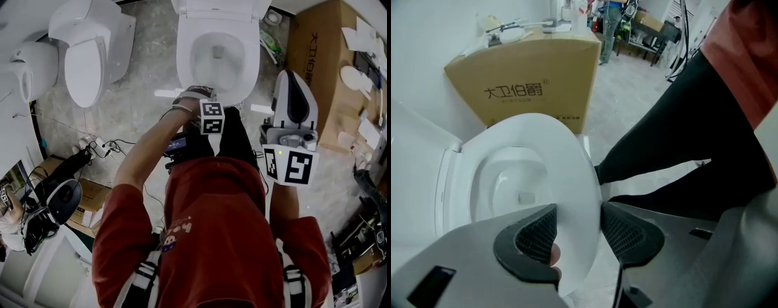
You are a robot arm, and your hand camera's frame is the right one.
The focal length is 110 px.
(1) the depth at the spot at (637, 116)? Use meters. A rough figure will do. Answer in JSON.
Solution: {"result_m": 0.95}
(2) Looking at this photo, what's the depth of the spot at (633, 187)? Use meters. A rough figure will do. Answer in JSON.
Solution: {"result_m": 0.71}
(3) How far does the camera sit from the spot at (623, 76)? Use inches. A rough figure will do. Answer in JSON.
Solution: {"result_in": 48}
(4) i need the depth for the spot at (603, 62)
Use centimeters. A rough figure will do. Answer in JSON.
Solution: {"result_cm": 130}
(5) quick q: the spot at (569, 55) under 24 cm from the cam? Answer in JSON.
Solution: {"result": false}
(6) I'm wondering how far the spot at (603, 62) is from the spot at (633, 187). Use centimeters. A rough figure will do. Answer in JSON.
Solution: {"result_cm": 173}
